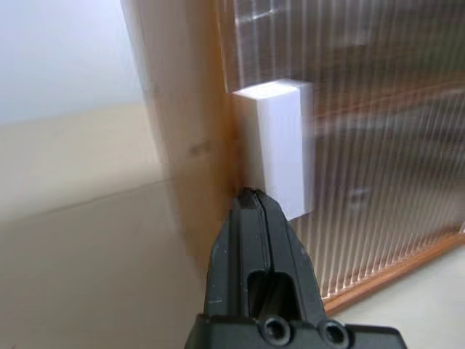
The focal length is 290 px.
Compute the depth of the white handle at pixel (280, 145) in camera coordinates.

9.7cm

